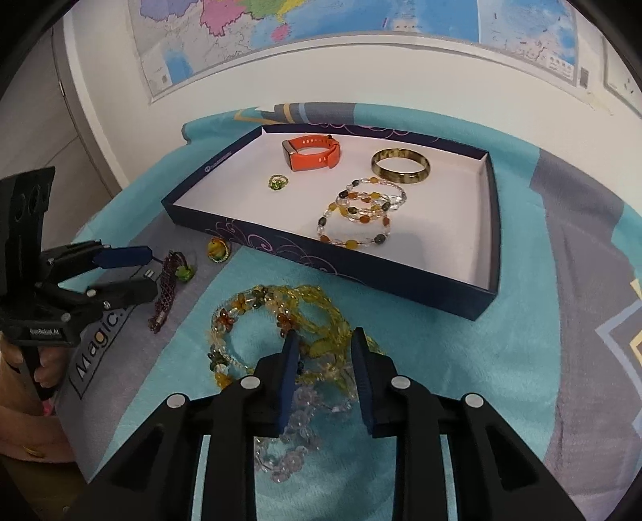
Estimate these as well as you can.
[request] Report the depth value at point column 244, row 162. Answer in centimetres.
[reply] Close to 28.0 centimeters.
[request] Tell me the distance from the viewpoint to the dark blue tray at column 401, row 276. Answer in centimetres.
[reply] The dark blue tray at column 401, row 276 sits about 12.8 centimeters away.
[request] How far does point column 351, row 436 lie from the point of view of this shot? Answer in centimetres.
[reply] It's 10.1 centimeters away.
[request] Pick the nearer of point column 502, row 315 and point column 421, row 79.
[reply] Point column 502, row 315 is closer.
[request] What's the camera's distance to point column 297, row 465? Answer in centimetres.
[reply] It's 9.5 centimeters away.
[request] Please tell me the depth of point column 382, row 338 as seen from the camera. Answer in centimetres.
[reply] Around 13.1 centimeters.
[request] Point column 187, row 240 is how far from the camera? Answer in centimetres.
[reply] It's about 21.1 centimeters away.
